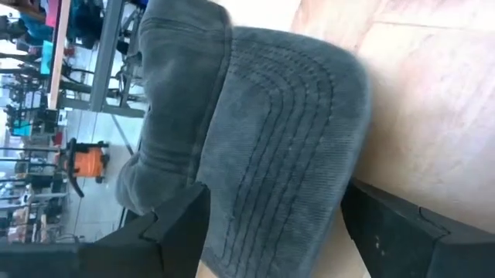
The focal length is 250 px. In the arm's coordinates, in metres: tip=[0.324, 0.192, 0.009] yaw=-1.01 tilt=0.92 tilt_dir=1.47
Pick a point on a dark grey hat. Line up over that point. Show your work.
Dark grey hat: at (263, 131)
Where the gripper would land: (272, 185)
Offset right in the image ≈ 0.000 m
Offset up in the image ≈ 0.024 m
Image right, in the arm's axes = (cos(yaw), sin(yaw)) = (cos(-1.01), sin(-1.01)) = (0.532, -0.847)
Image up, in the arm's axes = (-sin(yaw), cos(yaw)) = (0.847, 0.532)
Move = offset right × image right + offset up × image up = 0.000 × (0.532, -0.847) + 0.024 × (0.847, 0.532) = (0.020, 0.013) m
Target = tip + move = (0.324, 0.192) + (0.020, 0.013) = (0.344, 0.205) m
Distance to move = √(0.020² + 0.013²) = 0.024 m
Already lined up (within 0.02 m)? 0.024 ≥ 0.02, so no
